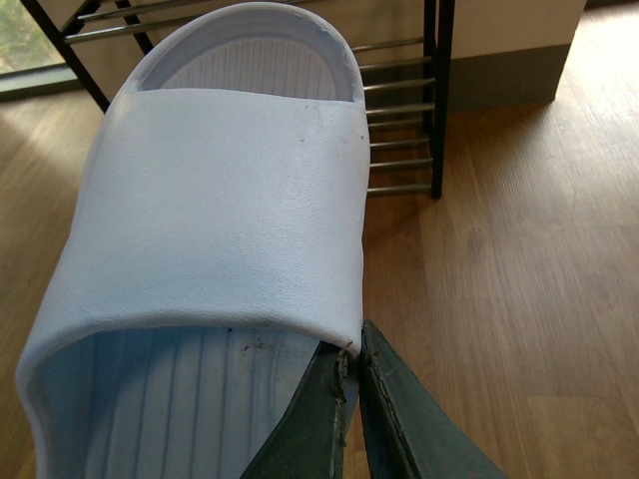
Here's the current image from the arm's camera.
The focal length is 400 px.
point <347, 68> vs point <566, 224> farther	Point <566, 224>.
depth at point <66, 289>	8.4 centimeters.
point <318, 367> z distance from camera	7.6 centimeters.
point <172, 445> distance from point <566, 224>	65.8 centimeters.
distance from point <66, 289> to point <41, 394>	2.9 centimeters.
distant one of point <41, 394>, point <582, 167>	Point <582, 167>.
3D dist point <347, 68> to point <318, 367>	9.9 centimeters.
